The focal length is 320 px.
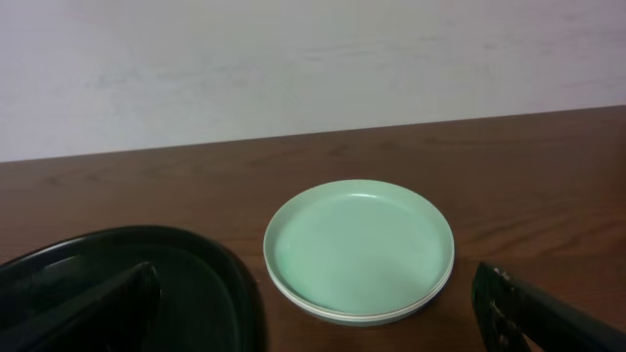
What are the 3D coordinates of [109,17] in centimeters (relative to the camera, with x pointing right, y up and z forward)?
(-34.0, 26.7, 53.2)

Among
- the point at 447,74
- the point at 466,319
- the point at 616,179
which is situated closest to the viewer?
the point at 466,319

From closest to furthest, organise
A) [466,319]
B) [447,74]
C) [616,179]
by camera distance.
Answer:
[466,319], [616,179], [447,74]

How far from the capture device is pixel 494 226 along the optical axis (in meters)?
0.34

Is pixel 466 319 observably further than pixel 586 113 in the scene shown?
No

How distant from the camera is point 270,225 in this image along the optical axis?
0.34 meters

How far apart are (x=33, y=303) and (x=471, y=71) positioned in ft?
2.23

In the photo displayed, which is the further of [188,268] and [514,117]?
[514,117]

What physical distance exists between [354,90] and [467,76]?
0.644 ft

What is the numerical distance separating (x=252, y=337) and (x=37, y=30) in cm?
64.8

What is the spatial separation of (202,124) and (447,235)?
1.614 feet

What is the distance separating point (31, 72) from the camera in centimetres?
58.8

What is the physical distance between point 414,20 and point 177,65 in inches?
16.27

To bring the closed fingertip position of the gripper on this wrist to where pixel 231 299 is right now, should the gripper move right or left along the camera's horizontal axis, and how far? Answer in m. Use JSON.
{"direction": "left", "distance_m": 0.073}

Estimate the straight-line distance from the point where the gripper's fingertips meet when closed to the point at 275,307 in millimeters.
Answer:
213

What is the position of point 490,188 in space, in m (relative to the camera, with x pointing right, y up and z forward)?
(0.229, -0.017, 0.401)

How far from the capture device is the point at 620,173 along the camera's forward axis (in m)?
0.40

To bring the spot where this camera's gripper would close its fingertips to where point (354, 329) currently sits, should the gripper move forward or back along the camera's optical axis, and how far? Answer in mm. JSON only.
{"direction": "forward", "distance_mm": 166}

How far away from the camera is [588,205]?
0.35 meters

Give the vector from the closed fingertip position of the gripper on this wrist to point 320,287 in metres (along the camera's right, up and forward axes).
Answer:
(0.010, -0.069, 0.197)

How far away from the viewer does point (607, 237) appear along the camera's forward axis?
31.2 cm

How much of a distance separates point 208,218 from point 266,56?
0.30 metres

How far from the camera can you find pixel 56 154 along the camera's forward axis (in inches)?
26.55

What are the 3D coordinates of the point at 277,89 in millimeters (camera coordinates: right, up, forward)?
(-60, 155, 578)

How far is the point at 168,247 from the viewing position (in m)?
0.36

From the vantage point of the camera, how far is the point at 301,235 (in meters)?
0.35
